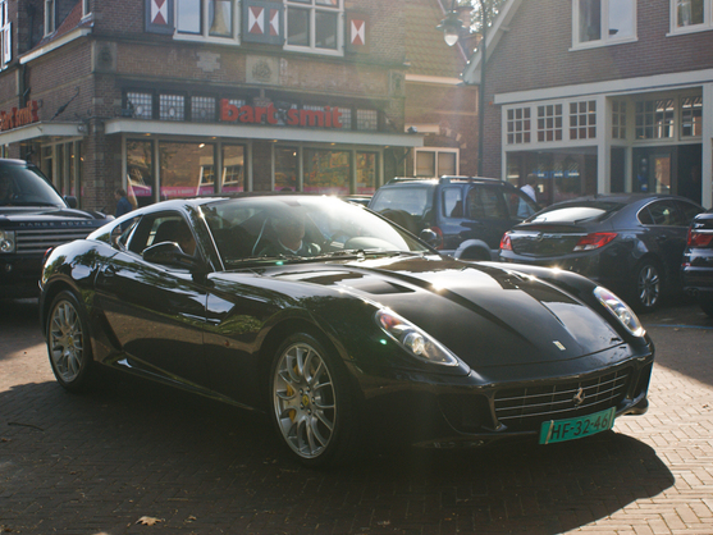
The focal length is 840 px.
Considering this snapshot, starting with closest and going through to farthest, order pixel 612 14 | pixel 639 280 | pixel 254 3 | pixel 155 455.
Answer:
1. pixel 155 455
2. pixel 639 280
3. pixel 612 14
4. pixel 254 3

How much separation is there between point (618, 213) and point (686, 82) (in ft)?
30.9

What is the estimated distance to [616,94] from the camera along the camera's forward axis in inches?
775

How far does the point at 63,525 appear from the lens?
3.63 meters

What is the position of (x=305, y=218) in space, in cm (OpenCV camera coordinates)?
(-33, -32, 542)

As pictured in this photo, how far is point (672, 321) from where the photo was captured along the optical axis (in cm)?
971

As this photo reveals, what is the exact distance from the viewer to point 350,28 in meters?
27.0

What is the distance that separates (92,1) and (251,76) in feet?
15.8

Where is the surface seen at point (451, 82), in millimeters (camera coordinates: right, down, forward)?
(3637, -7099, 32255)

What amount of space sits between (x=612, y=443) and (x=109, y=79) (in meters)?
21.1

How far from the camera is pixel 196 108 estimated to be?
80.1 ft

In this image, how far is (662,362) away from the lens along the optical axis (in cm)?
708

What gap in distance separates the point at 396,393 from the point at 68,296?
3.43 meters

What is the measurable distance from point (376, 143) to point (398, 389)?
75.2 feet

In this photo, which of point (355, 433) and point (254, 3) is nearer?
point (355, 433)

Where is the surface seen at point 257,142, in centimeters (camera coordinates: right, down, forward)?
(-295, -374, 2532)

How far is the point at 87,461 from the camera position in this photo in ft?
14.9

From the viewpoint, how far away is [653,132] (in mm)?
19942

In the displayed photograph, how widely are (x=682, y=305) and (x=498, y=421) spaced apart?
8.47 m

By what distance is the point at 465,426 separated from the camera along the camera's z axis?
12.3 ft

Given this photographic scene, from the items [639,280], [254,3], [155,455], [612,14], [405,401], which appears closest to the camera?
[405,401]

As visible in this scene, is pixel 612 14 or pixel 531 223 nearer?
pixel 531 223

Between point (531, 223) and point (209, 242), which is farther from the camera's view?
point (531, 223)
